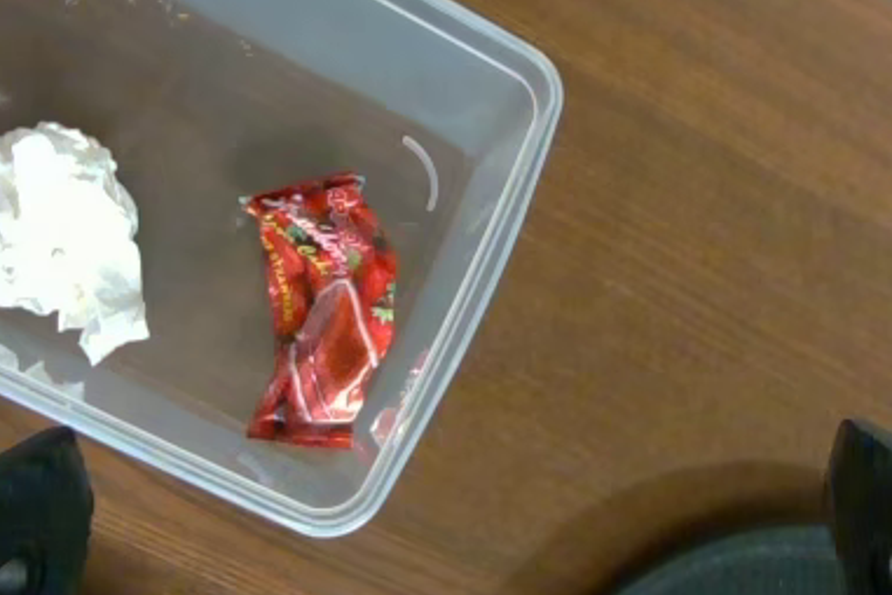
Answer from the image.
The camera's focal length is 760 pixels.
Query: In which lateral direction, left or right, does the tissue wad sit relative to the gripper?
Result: Left.
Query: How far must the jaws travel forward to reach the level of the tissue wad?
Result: About 7.2 inches.
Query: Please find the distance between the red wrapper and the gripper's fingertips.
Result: About 9.2 inches.
